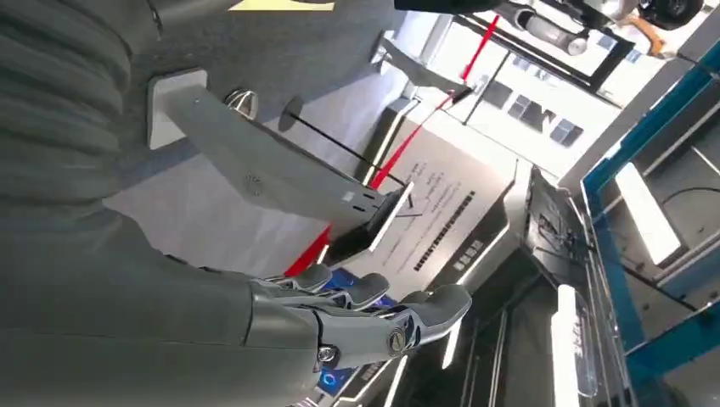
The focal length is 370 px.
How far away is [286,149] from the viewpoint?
56.57 inches
